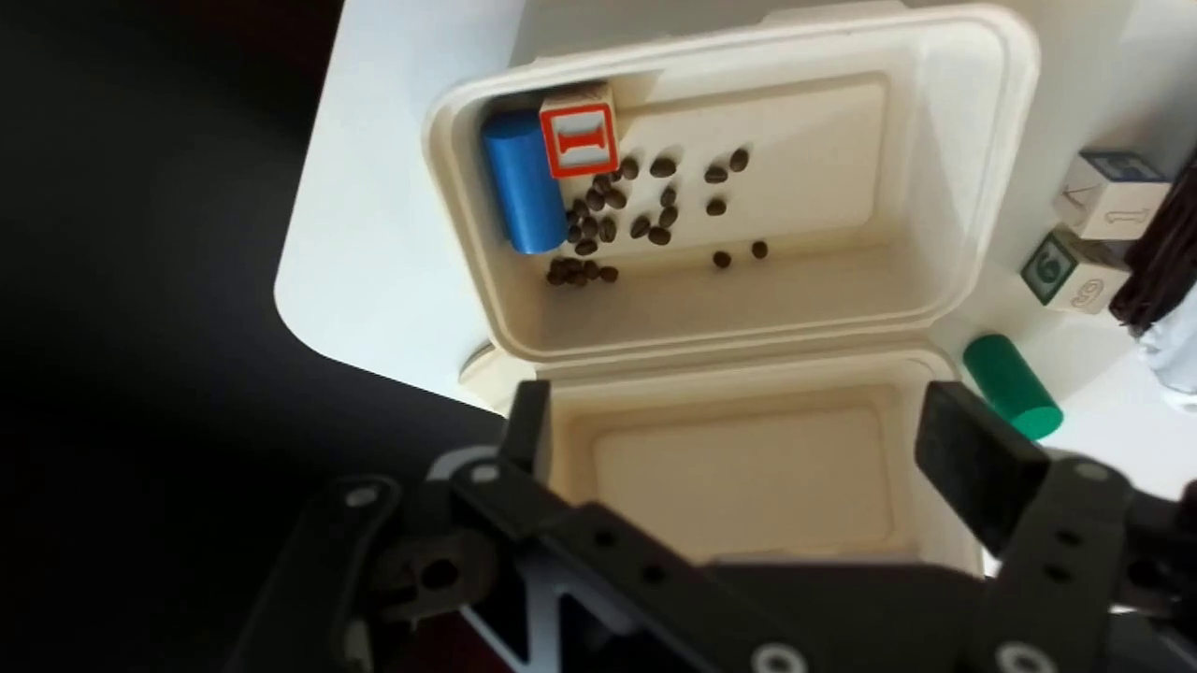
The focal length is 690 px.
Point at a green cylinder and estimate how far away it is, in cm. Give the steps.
Pixel: (1011, 384)
Edge pixels: (975, 338), (1047, 436)
Apparent span = sqrt((1047 - 975)**2 + (436 - 338)**2) = 122 px
Physical span ~ 6.6 cm
Distance from the camera = focal length * physical span / apparent span = 690 * 6.6 / 122 = 37.3 cm
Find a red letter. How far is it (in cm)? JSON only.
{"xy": [579, 130], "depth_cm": 28.7}
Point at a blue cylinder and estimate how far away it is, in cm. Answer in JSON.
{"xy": [526, 186], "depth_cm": 30.7}
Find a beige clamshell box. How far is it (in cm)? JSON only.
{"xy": [805, 318], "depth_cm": 34.8}
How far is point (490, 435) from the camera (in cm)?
82.2
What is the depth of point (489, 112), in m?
0.30
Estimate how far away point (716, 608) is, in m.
0.08
